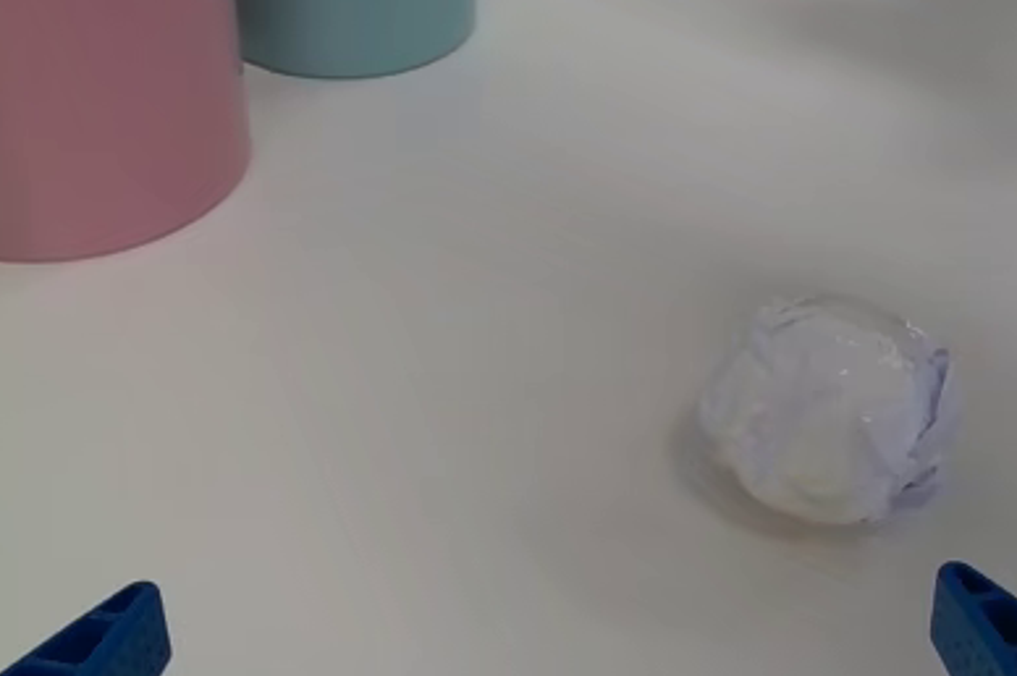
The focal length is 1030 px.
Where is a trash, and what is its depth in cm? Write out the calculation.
Pixel: (834, 410)
Endpoints: (713, 379), (939, 447)
Span in pixels = √((939 - 713)² + (447 - 379)²) = 236 px
True span ≈ 7.2 cm
Distance from the camera = focal length × true span / span in pixels = 1030 × 7.2 / 236 = 31.4 cm
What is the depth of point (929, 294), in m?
0.43
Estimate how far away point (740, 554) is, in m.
0.32
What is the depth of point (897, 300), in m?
0.42
